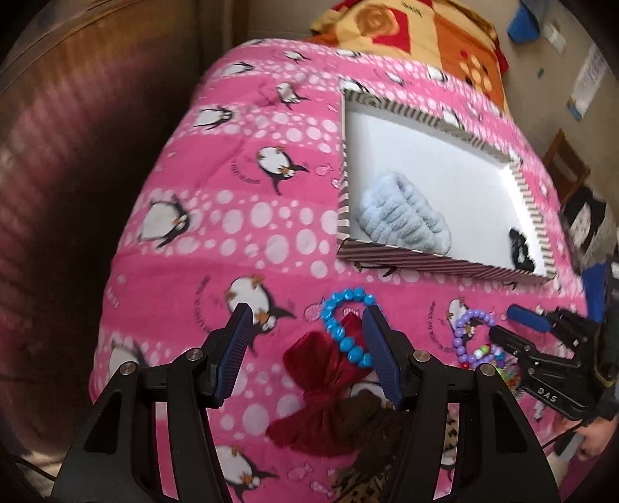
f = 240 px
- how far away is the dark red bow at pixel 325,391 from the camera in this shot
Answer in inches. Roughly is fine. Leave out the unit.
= 5
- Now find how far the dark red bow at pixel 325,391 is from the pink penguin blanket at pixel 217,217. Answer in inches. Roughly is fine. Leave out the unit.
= 6
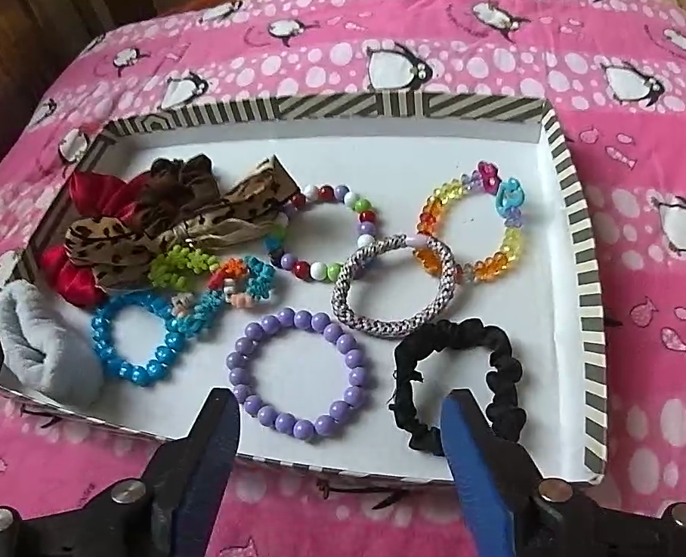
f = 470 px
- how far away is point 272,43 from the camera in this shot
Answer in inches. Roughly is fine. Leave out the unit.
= 15
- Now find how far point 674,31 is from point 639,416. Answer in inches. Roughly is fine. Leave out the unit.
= 15
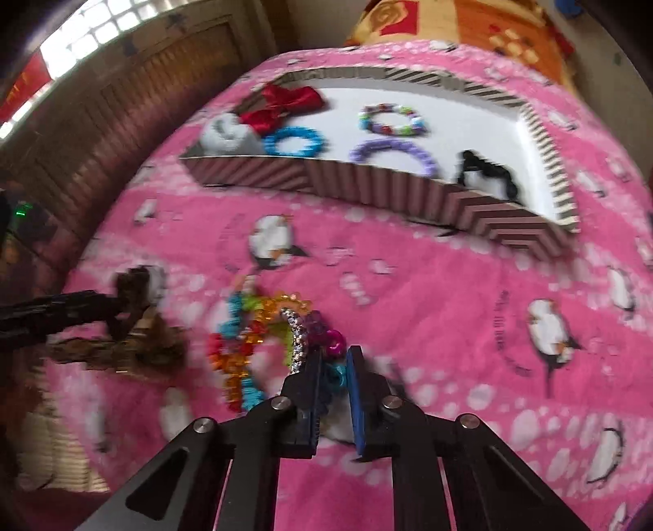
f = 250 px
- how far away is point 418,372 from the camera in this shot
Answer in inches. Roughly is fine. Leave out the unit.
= 5
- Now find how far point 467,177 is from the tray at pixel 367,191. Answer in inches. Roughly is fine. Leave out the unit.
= 3
